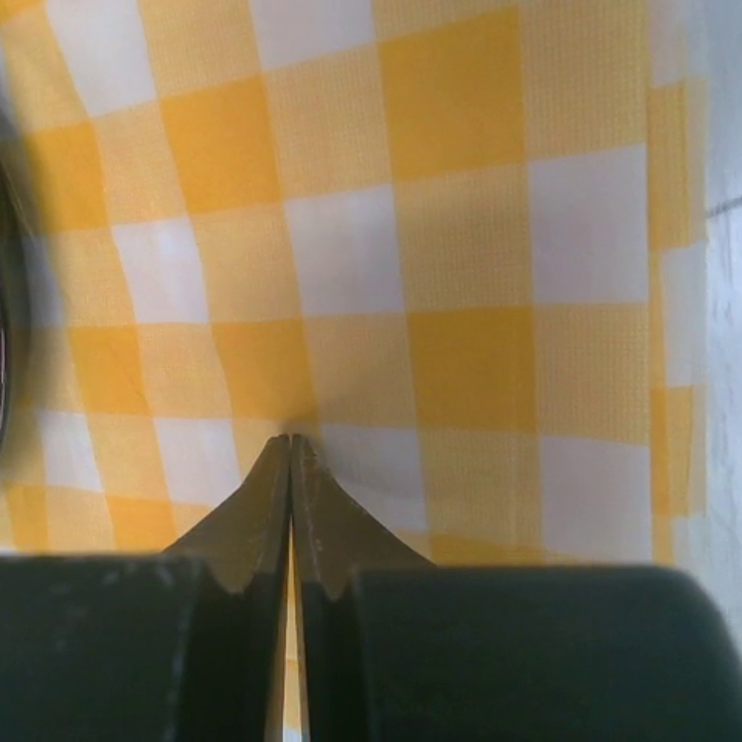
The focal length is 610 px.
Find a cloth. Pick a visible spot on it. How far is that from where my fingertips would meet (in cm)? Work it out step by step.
Where the fingertips would meet: at (290, 442), depth ≈ 14.9 cm
Cloth: at (393, 231), depth ≈ 12.5 cm
Forward = object depth - fingertip depth = 12.5 - 14.9 = -2.4 cm
Right of the fingertips ≈ 2.1 cm
Down from the fingertips ≈ -4.6 cm
Total distance = √(forward² + right² + down²) = √((-2.4)² + 2.1² + (-4.6)²) = 5.6 cm
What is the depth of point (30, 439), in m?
0.187
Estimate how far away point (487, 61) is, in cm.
11.0
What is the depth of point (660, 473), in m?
0.116
